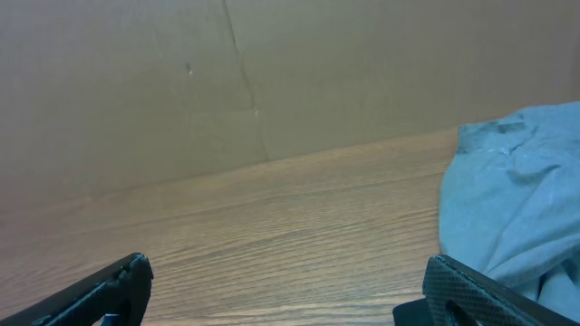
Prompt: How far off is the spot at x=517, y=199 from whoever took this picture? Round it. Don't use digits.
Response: thirty-one centimetres

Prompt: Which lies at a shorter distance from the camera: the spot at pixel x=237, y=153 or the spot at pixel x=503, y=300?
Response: the spot at pixel x=503, y=300

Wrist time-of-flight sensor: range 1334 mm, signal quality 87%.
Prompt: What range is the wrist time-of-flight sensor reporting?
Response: The sensor is reporting a range of 1334 mm.

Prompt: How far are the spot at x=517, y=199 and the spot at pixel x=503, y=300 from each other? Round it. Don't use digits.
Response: thirty-one centimetres

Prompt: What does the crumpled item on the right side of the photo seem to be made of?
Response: It seems to be made of soft fabric.

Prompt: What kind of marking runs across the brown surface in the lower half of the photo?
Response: It has streaky, wood-like grain lines running across it.

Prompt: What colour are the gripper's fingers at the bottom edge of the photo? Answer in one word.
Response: Black

